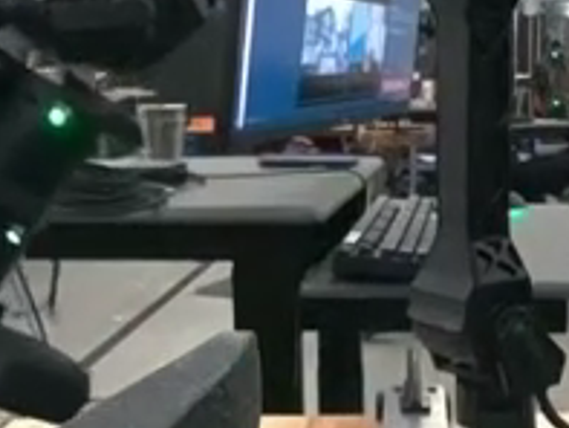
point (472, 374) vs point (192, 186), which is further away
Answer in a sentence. Out of point (472, 374) and point (192, 186), the one further from the camera is point (192, 186).
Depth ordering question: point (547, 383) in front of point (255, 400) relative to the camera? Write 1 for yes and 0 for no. 0
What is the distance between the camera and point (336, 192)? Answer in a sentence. In this image, the depth of point (336, 192) is roughly 46.8 inches.
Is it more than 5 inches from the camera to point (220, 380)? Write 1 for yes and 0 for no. 0
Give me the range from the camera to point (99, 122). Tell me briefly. Point (99, 122) lies at roughly 18.2 inches from the camera.
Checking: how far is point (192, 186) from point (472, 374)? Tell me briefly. The distance from point (192, 186) to point (472, 374) is 26.8 inches.
